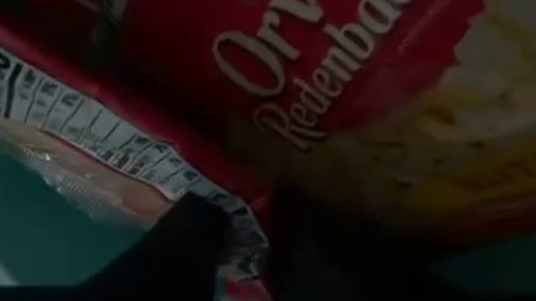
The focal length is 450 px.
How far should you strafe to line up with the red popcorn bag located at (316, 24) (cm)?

0.8 cm to the right

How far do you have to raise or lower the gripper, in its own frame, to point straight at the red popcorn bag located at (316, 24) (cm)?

4.6 cm up

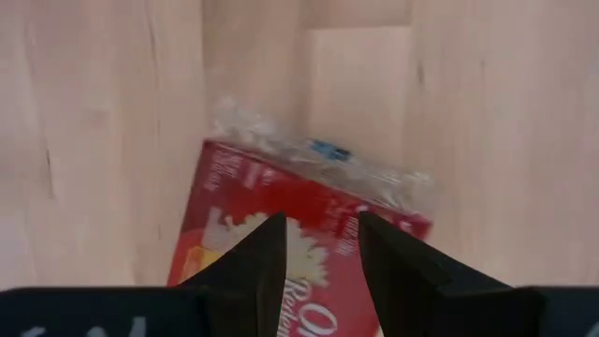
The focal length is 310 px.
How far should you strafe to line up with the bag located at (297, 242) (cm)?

1.1 cm to the left

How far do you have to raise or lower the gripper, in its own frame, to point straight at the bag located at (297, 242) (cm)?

1.9 cm down

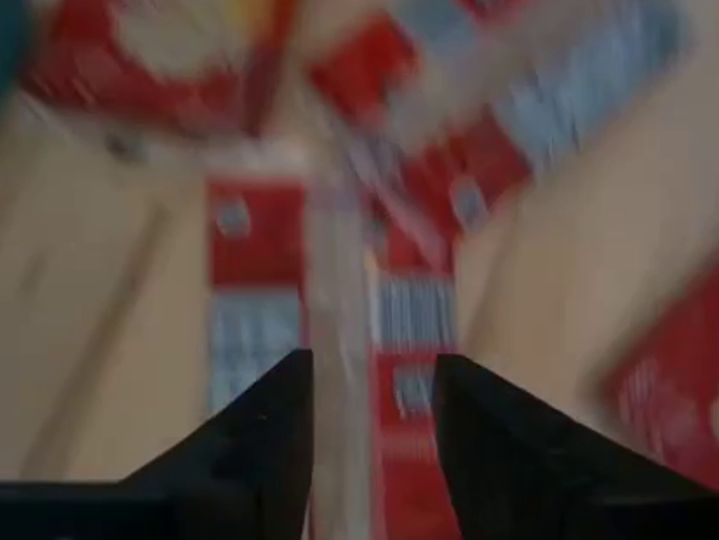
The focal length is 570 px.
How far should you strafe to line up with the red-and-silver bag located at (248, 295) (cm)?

4.5 cm to the left

